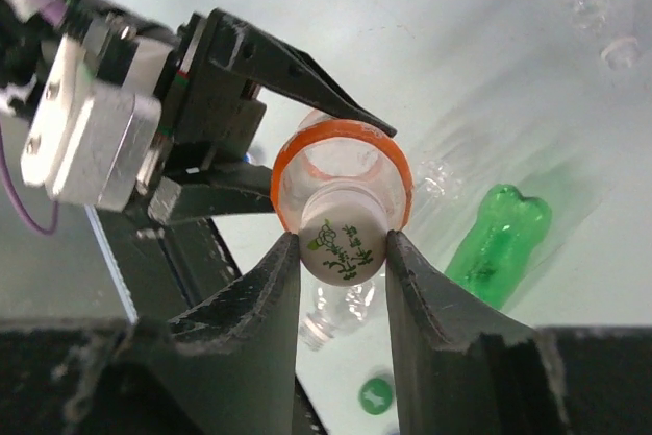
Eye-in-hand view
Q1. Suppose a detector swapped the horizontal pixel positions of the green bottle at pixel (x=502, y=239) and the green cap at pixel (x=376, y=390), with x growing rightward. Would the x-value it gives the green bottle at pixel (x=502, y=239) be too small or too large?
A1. too small

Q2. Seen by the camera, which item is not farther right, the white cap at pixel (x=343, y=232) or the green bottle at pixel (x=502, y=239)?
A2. the white cap

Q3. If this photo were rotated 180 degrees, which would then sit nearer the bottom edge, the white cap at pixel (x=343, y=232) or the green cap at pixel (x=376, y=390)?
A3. the white cap

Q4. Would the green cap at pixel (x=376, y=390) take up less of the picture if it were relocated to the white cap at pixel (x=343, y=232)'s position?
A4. no

